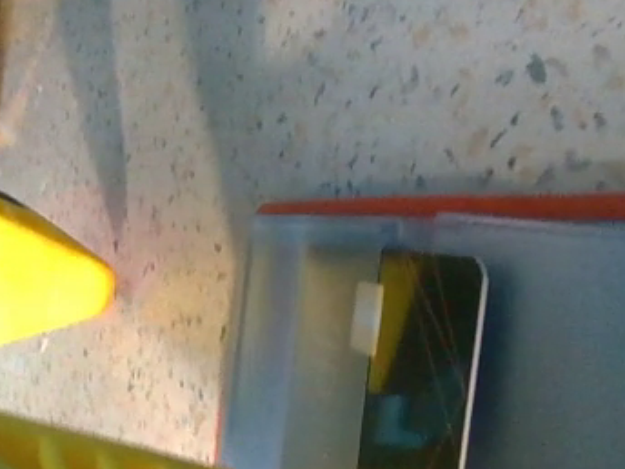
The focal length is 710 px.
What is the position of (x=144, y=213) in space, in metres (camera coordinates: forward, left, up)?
(0.217, 0.052, 0.006)

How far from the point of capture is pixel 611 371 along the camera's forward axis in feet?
0.293

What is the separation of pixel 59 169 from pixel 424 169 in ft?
0.643

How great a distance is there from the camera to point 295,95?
0.164 m

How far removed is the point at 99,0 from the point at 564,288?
9.07 inches

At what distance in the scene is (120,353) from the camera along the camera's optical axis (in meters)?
0.218

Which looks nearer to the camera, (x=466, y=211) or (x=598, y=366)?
(x=598, y=366)

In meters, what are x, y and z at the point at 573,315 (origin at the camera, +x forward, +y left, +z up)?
(0.094, -0.034, -0.011)

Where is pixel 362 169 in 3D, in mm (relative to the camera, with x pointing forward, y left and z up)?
(143, -10, 13)

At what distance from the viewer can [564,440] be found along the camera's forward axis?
93 millimetres

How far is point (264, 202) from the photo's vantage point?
168 millimetres

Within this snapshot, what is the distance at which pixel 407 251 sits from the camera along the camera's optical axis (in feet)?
0.373

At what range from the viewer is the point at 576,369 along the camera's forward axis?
93 millimetres

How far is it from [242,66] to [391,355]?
9.8 centimetres

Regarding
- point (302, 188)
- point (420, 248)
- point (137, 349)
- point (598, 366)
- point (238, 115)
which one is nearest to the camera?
point (598, 366)

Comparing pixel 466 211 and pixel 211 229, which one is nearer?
pixel 466 211

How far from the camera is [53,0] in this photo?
1.037 feet

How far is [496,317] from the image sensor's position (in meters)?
0.103

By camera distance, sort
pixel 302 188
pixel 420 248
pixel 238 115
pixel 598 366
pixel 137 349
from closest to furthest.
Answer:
pixel 598 366
pixel 420 248
pixel 302 188
pixel 238 115
pixel 137 349

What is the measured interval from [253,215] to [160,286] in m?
0.048

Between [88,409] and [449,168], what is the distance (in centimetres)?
16.1

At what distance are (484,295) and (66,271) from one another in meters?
0.141

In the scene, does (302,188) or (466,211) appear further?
(302,188)
